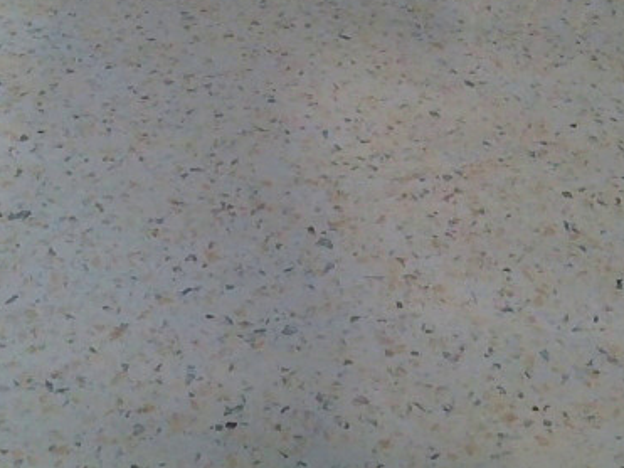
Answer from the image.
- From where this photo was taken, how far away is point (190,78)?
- around 268 millimetres
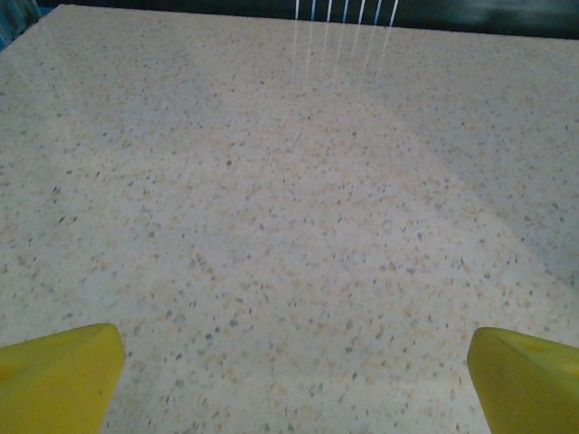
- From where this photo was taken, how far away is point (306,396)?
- around 144 millimetres
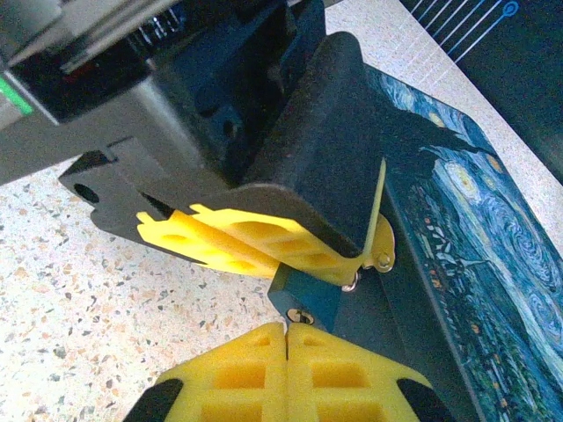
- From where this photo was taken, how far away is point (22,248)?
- around 133 millimetres
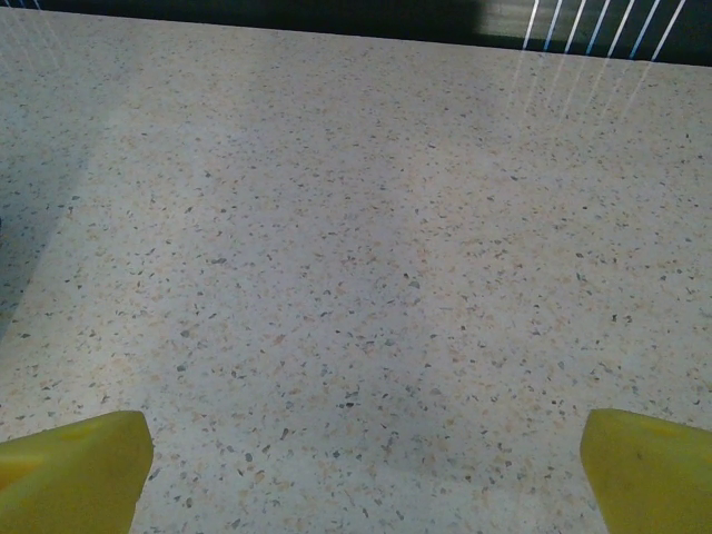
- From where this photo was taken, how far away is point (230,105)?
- around 325 millimetres
